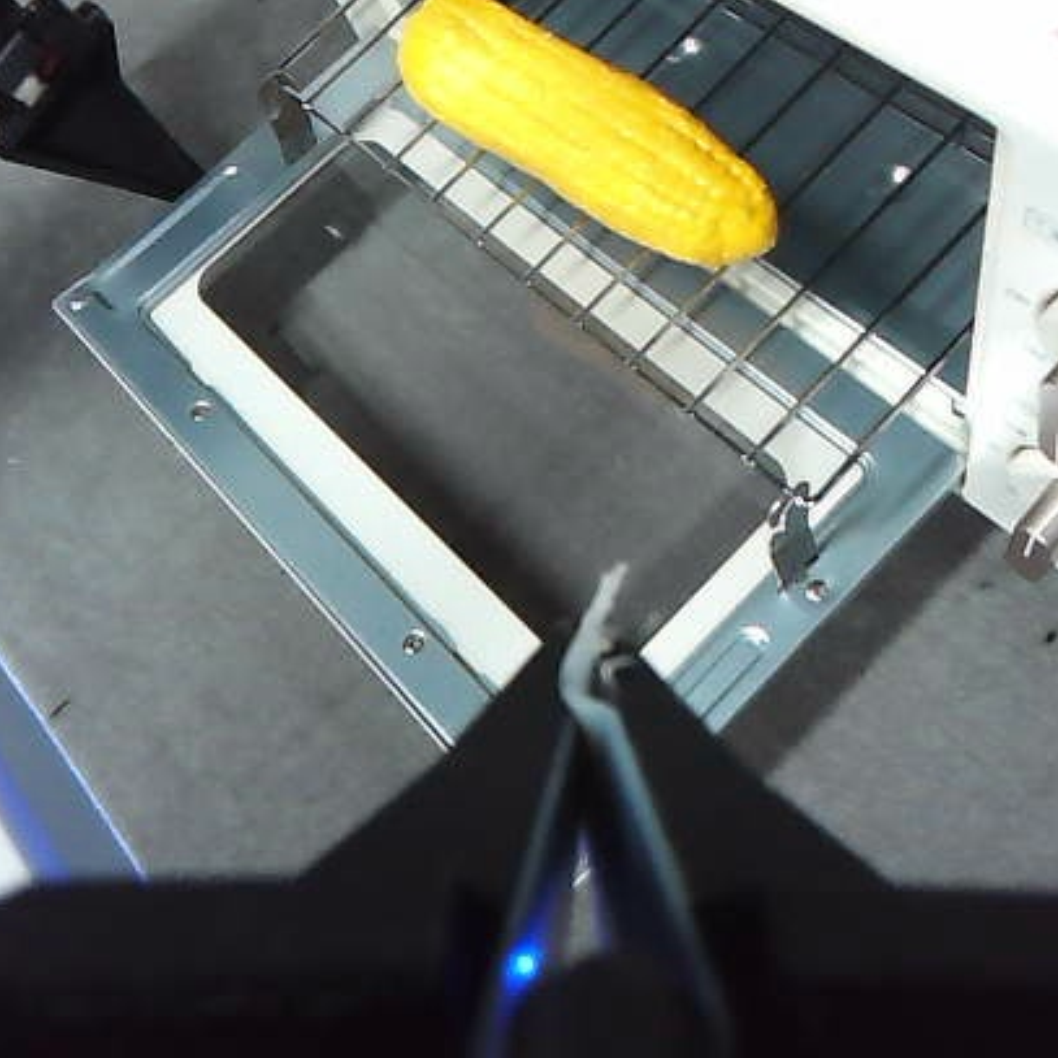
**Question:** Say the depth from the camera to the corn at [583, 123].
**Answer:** Estimated at 339 millimetres.

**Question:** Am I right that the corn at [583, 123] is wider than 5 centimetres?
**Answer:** Nope

